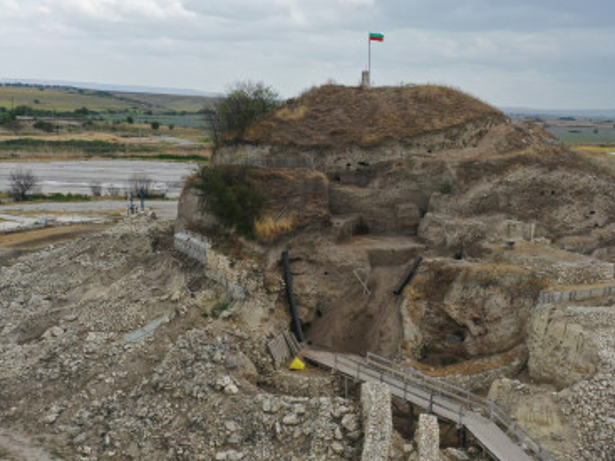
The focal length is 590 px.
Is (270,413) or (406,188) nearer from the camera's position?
(270,413)

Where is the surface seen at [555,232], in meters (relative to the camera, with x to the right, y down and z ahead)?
(13.00, 0.08, 30.03)

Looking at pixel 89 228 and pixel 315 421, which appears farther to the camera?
pixel 89 228

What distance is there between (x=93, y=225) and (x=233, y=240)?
106 feet

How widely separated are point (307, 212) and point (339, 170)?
546cm

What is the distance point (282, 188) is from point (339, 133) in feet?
21.2

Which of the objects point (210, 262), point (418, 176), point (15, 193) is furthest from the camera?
point (15, 193)

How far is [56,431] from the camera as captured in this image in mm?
21670

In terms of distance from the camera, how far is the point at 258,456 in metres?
19.3

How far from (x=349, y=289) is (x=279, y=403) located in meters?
8.99

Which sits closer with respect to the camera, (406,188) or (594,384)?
(594,384)

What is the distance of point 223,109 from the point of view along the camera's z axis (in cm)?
3610

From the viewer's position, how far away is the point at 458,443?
1979 cm

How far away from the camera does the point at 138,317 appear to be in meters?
27.0

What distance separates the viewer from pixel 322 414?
65.9ft

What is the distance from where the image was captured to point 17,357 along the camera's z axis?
26.3m

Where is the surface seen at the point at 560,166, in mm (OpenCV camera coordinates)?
(13903, -3514, 31519)

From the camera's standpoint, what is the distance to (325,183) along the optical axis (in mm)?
31525

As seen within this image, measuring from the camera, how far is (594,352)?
2025 centimetres

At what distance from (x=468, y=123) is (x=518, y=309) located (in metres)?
14.0

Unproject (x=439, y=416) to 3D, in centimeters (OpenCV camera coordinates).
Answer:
(459, 644, 2010)

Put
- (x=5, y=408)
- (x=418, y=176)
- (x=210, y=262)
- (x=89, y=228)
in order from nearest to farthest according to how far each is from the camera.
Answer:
(x=5, y=408) → (x=210, y=262) → (x=418, y=176) → (x=89, y=228)

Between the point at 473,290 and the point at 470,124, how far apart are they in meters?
12.9
